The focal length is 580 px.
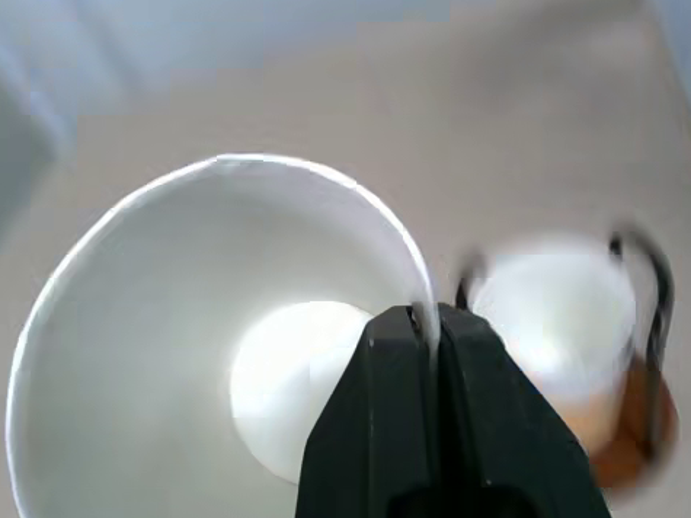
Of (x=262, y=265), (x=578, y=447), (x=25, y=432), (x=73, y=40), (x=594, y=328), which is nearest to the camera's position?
(x=578, y=447)

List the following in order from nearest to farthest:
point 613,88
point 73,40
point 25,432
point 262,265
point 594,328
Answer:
point 25,432, point 262,265, point 594,328, point 613,88, point 73,40

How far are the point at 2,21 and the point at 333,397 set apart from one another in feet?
3.351

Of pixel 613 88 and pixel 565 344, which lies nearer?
pixel 565 344

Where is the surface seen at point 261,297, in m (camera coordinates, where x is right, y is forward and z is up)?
(-0.021, 0.144, -0.010)

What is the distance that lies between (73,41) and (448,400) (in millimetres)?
1003

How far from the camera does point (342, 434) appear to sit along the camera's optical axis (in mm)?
66

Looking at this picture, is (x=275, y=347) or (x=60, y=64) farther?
(x=60, y=64)

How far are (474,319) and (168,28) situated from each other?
3.033ft

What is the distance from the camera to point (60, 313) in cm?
9.9

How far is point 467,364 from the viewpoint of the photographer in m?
0.072

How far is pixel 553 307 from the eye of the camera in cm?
27.0

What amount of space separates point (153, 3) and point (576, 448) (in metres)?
0.945

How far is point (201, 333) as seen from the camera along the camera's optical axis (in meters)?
0.140

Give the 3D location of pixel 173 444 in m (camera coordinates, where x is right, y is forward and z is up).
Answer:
(-0.039, 0.131, -0.043)

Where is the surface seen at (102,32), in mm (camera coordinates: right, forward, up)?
(-372, 892, 348)

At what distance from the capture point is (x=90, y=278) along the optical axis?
102mm

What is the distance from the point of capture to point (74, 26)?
2.909 ft

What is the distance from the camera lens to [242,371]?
0.495ft

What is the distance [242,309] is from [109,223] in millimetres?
52

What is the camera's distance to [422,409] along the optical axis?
0.067 m

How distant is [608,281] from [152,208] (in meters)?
0.215

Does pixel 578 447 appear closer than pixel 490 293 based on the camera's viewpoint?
Yes
